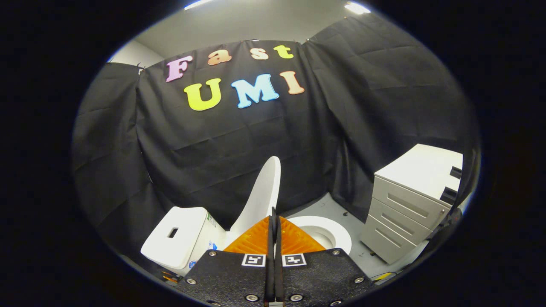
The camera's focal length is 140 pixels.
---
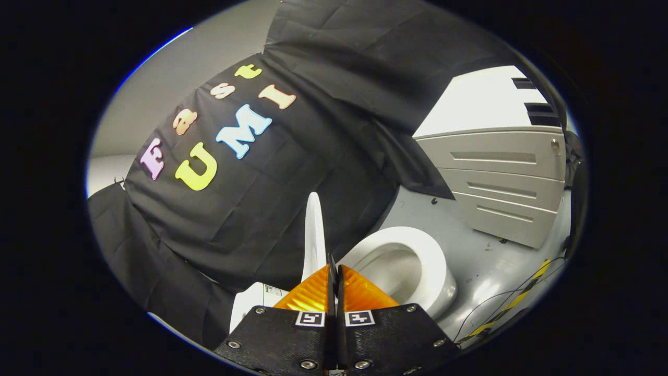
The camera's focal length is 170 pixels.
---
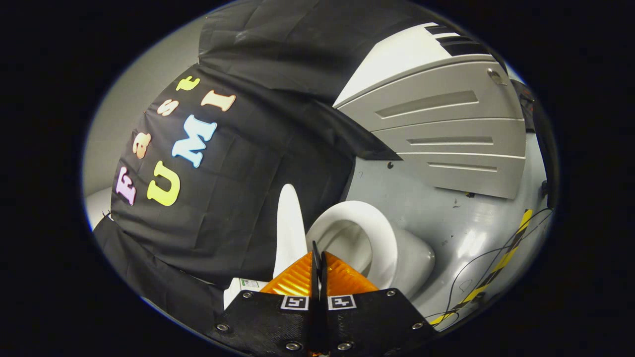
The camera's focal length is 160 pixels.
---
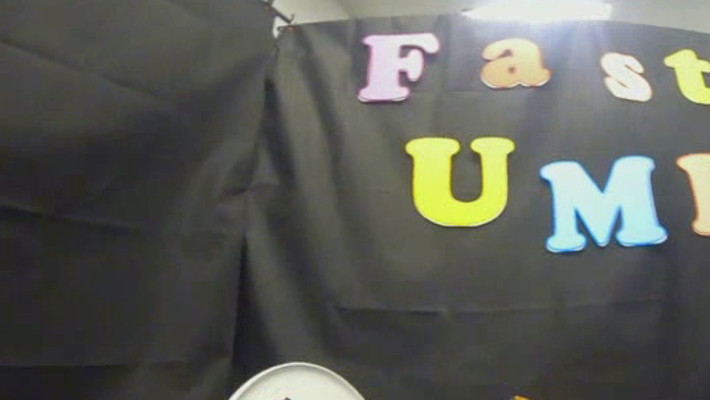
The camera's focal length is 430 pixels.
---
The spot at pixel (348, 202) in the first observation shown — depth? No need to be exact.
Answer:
0.95 meters
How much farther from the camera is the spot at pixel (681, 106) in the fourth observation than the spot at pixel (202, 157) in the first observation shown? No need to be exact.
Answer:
0.20 meters
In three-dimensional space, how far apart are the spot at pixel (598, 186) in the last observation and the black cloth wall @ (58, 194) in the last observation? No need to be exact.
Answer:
1.35 meters
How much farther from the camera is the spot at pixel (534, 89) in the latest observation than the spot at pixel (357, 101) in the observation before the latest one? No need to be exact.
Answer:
0.99 meters
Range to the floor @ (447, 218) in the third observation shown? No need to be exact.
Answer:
0.45 meters
